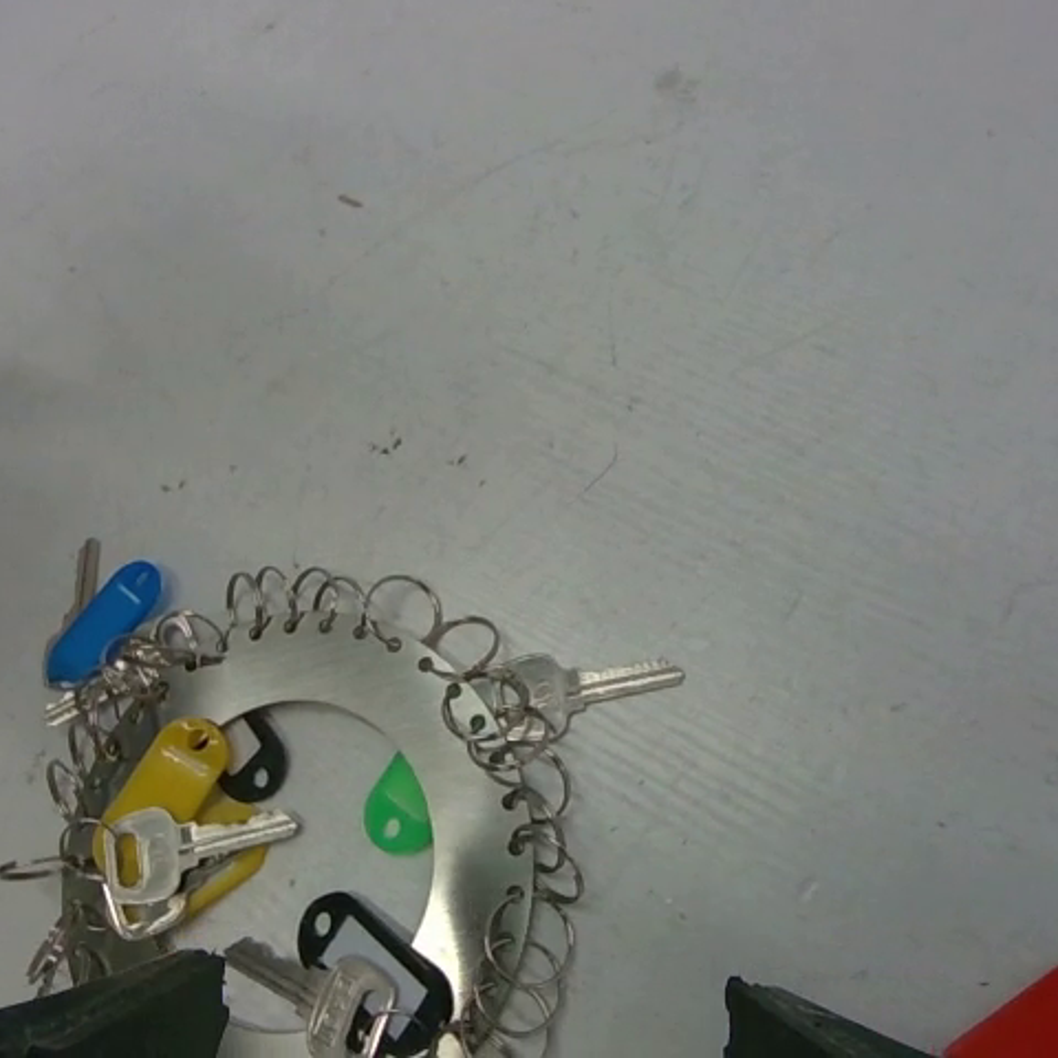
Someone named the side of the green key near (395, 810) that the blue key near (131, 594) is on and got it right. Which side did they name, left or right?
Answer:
left
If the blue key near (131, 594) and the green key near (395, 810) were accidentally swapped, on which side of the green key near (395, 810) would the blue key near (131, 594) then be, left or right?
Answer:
right
